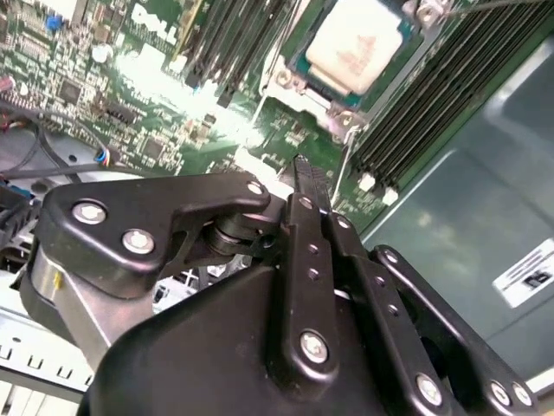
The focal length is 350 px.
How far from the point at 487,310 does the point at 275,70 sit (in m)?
0.16

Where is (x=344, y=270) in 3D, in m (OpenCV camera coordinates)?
(0.021, 0.019, 0.103)

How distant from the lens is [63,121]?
22.1 cm

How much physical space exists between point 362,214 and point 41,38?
9.16 inches

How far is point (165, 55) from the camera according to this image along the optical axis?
200mm

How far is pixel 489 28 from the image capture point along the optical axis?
0.19 m

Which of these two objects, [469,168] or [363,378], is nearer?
[363,378]

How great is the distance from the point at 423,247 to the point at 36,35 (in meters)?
0.26

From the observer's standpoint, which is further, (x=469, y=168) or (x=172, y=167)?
(x=172, y=167)

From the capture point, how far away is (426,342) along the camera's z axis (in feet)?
0.34

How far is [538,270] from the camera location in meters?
0.14

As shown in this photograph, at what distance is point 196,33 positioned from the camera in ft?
0.60

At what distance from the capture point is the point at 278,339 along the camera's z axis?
0.206ft

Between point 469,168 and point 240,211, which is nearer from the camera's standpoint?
point 240,211

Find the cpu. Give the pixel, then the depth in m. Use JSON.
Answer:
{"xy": [359, 44], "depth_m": 0.189}

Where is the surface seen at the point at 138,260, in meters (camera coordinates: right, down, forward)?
(-0.026, 0.010, 0.065)

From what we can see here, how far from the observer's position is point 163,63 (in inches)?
7.96

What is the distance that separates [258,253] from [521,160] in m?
0.15
